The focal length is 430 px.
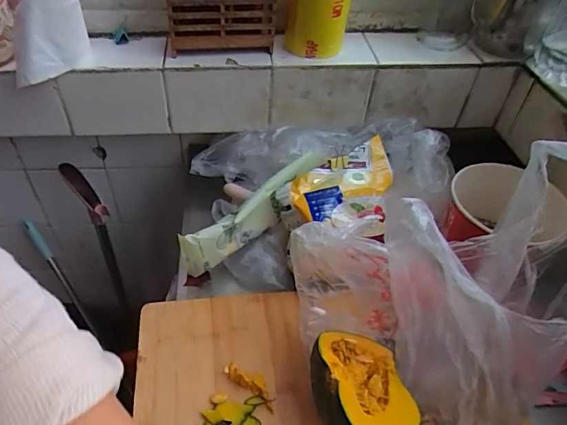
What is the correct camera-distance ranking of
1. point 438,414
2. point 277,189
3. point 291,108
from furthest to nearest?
point 291,108 > point 277,189 > point 438,414

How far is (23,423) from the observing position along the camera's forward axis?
0.226m

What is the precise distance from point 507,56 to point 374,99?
0.194 metres

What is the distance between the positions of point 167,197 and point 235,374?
49.7 cm

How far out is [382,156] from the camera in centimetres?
61.2

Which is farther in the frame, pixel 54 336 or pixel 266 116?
pixel 266 116

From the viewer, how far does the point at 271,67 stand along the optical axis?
1.999 ft

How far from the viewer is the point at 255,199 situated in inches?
21.68

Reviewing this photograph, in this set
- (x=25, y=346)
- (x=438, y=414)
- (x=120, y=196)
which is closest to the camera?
(x=25, y=346)

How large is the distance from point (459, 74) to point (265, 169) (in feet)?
1.044

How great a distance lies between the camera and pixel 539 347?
1.329ft

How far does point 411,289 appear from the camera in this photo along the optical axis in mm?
428

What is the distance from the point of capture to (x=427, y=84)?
0.664m

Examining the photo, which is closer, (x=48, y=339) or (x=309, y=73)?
(x=48, y=339)

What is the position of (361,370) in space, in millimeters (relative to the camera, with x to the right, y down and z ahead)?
(73, 150, 412)

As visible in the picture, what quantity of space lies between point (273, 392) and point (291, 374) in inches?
1.20

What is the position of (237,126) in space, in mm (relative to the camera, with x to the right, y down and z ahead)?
(-72, -134, 664)

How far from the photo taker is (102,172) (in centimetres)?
81.6

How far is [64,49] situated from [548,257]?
0.629 m

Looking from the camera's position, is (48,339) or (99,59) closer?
(48,339)

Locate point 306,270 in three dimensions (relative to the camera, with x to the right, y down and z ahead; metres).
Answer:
(0.025, 0.063, 0.469)

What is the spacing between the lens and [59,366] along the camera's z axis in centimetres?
24.4

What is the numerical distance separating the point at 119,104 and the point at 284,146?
0.814ft
